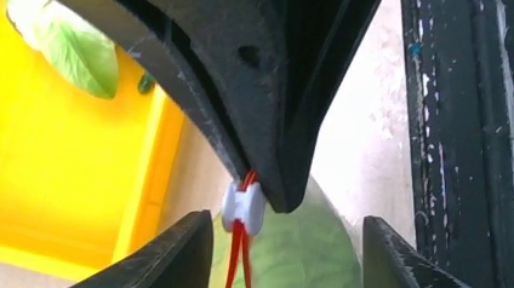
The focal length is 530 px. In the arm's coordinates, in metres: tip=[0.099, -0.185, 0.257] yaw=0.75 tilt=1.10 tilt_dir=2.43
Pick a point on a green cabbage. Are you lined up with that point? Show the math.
Green cabbage: pixel (61, 35)
Where the gripper would land if it went straight down: (338, 242)
Offset right in the picture ≈ -0.216 m
Offset up in the picture ≈ 0.154 m
Picture right, in the arm's axes = (cos(yaw), sin(yaw)) = (cos(0.75), sin(0.75)) = (0.732, 0.682)
Picture up, in the arm's axes = (-sin(yaw), cos(yaw)) = (-0.682, 0.732)
Move = offset right × picture right + offset up × picture up = -0.216 × (0.732, 0.682) + 0.154 × (-0.682, 0.732) = (-0.263, -0.035) m
New position = tip + move = (0.099, -0.185) + (-0.263, -0.035) = (-0.164, -0.220) m
Distance to move = √((-0.263)² + (-0.035)²) = 0.265 m
Lined up (within 0.02 m)? 0.265 ≥ 0.02, so no
